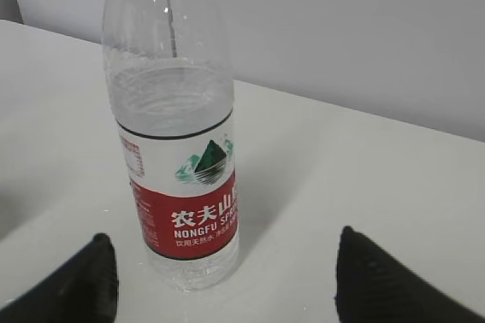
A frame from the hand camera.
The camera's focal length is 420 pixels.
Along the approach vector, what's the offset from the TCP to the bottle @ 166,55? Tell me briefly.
The bottle @ 166,55 is 3.7 inches ahead.
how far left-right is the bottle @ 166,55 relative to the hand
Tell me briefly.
About 1.0 inches left, I think.
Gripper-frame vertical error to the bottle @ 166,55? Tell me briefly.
I'd say 1.7 inches up.
